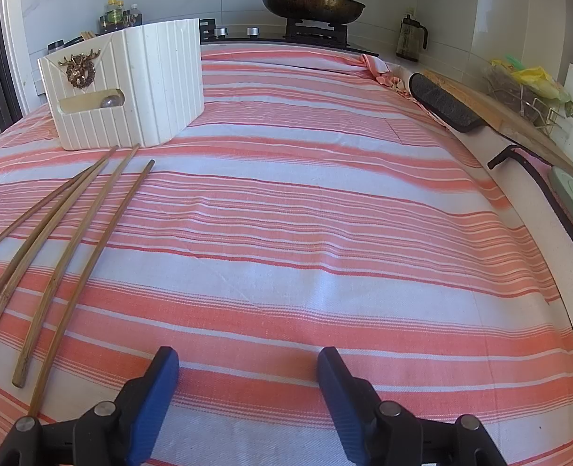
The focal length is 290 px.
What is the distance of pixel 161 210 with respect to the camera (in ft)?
0.598

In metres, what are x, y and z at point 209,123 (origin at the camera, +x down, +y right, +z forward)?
(-0.122, -0.080, 0.293)

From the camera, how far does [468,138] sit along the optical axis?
0.309 meters

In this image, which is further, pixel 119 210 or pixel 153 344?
pixel 119 210

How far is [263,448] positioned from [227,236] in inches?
4.60

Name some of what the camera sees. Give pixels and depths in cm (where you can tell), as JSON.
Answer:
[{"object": "chopsticks", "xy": [64, 251], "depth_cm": 14.4}, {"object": "dark mat", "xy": [446, 103], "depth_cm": 35.7}, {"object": "red-and-white striped cloth", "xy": [298, 233], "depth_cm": 17.6}, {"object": "lidded pan", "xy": [313, 2]}, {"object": "dark kettle", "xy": [411, 40]}]

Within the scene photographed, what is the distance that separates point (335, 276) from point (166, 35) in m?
0.247

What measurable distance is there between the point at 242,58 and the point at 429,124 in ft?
1.349

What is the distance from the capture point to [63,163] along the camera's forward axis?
0.761ft

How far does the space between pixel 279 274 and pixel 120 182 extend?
0.154 m

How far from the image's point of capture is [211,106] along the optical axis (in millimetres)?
336

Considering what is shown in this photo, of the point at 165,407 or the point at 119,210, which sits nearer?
the point at 165,407

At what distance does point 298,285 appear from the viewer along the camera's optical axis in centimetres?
14.6

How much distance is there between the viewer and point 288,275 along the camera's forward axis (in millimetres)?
150

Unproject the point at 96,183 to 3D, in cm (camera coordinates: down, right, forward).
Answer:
(-4.8, -15.7, 20.3)

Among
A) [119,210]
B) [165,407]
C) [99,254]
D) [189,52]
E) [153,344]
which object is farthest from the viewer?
[189,52]

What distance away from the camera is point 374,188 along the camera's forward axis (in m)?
0.221

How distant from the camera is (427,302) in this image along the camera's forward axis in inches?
5.72
